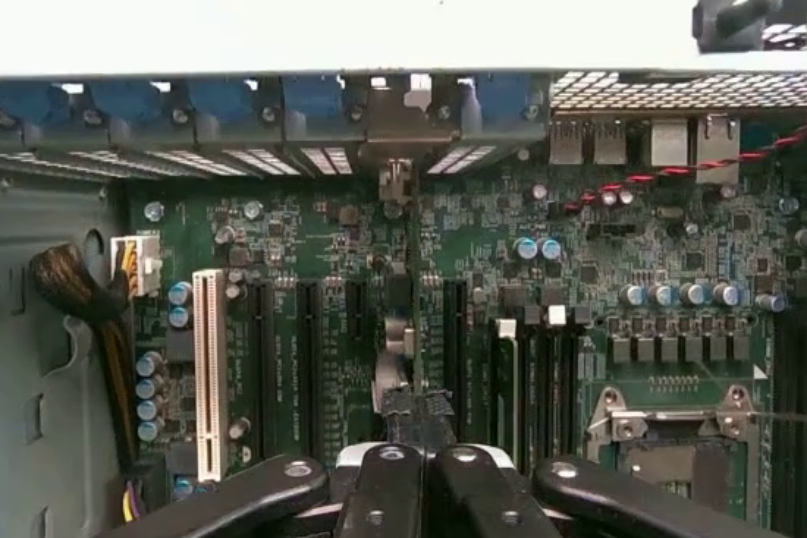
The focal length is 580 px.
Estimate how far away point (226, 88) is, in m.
0.120
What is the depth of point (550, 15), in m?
0.093
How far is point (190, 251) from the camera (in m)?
0.243
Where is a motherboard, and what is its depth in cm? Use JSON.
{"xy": [600, 330], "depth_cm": 24.7}
